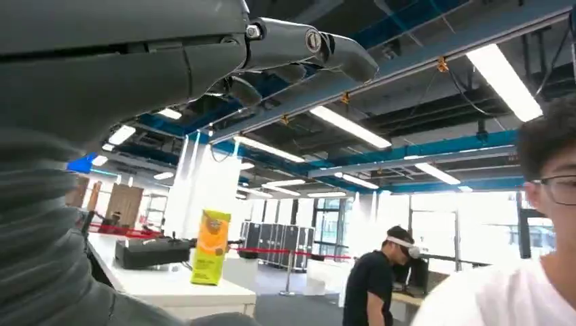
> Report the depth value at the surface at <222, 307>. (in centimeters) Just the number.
43.6
